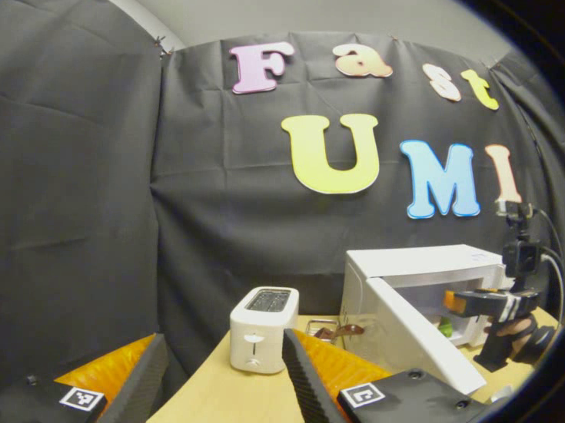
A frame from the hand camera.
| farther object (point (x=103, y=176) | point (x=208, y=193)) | point (x=208, y=193) |
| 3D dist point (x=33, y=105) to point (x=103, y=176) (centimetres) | 35.5 |
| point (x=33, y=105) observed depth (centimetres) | 33.0 |
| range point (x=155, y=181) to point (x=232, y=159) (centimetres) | 31.5 |
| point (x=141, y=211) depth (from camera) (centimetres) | 76.8 |
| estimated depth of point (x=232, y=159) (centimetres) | 84.6 |
